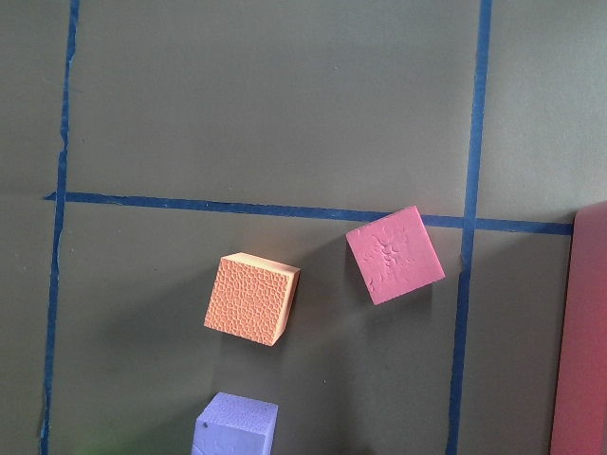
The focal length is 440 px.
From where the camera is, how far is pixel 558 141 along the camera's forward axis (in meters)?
0.384

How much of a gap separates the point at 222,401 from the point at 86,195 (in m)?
0.242

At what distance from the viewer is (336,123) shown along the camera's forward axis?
40.9 cm

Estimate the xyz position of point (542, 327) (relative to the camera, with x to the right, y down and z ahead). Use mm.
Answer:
(210, 90, 386)

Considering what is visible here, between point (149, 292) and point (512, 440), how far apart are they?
36.3 cm

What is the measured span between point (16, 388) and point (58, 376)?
0.163 ft

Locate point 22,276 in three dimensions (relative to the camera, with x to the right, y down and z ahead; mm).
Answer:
(-290, 52, 450)

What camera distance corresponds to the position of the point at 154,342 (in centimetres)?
43.2

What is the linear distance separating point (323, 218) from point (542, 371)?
236 mm

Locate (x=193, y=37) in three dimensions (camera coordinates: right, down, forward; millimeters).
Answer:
(-108, -183, 426)

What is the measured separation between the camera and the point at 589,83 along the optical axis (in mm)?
380

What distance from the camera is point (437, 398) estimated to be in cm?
39.8

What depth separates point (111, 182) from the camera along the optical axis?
437 mm

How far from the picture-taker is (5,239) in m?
0.452

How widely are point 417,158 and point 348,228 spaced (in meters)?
0.090

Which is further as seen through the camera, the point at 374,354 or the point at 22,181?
the point at 22,181

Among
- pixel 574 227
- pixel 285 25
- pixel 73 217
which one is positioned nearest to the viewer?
pixel 574 227

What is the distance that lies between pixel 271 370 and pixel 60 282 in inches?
9.16

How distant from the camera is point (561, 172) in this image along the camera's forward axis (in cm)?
38.4

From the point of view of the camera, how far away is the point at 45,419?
0.447 metres

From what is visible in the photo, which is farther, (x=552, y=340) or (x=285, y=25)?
(x=285, y=25)

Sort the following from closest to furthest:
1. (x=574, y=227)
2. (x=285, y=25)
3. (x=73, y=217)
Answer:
1. (x=574, y=227)
2. (x=285, y=25)
3. (x=73, y=217)

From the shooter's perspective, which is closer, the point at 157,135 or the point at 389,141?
the point at 389,141
